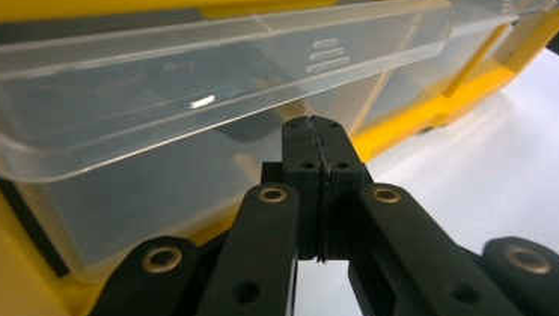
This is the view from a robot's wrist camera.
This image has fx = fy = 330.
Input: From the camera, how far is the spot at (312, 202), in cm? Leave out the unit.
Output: 8
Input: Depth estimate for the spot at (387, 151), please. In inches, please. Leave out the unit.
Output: 9
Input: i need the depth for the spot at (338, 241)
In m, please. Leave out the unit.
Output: 0.09
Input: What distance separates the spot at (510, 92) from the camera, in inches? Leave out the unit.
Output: 13
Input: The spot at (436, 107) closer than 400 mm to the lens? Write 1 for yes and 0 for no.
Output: 1
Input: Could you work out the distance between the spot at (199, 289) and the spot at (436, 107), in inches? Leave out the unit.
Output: 8
